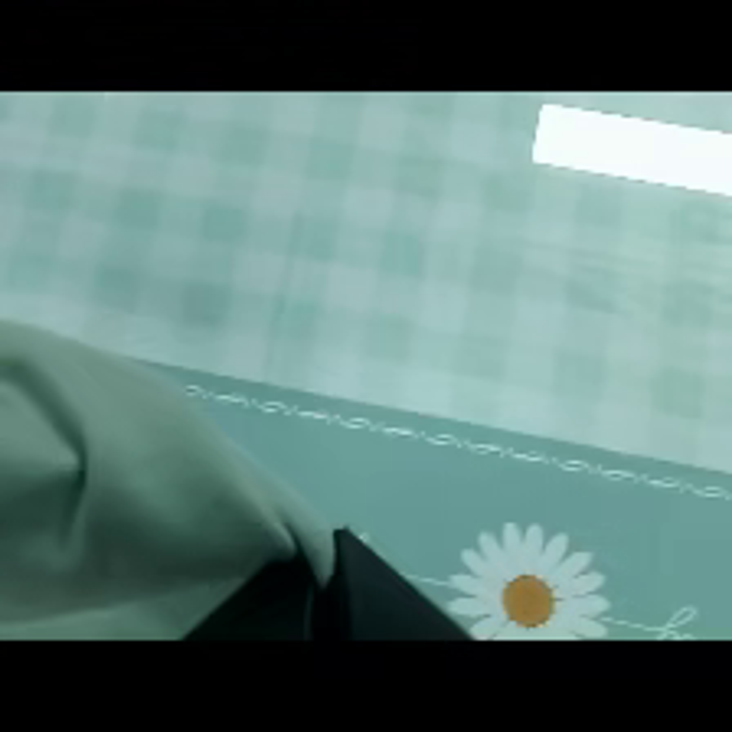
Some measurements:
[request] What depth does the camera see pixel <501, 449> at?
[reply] around 59.3 centimetres
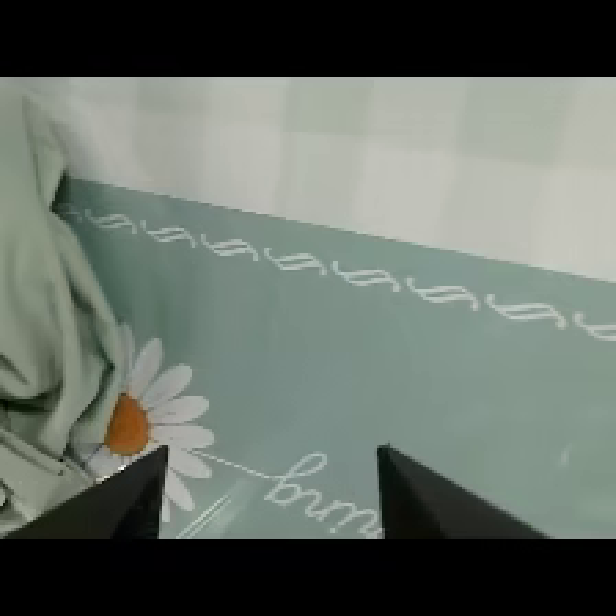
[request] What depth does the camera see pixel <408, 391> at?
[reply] around 28.8 centimetres
